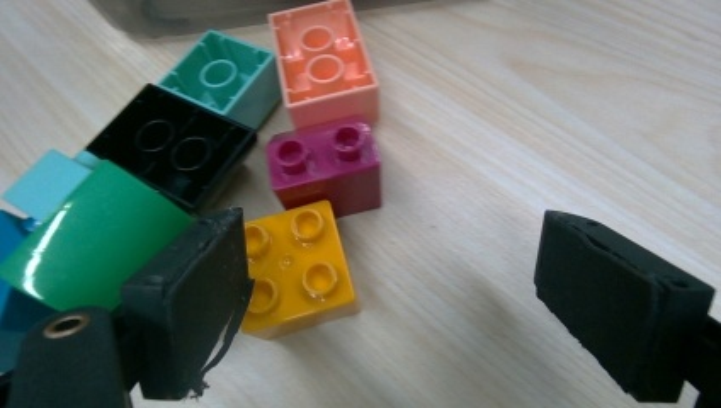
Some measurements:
The camera is separated from the yellow brick at (298, 269) by 10.2 cm.
distance from the magenta brick at (329, 170) to the yellow brick at (298, 269) is roughly 2.9 cm
Comparing the surface at (55, 237) with the magenta brick at (329, 170), the object at greater depth is the magenta brick at (329, 170).
Between the surface at (228, 107) and the surface at (647, 378), the more distant from the lens is the surface at (228, 107).
The estimated distance from the surface at (72, 96) to the surface at (538, 51) is 20.6 cm.
For the surface at (92, 184) versus the surface at (72, 96), closer to the camera is the surface at (92, 184).
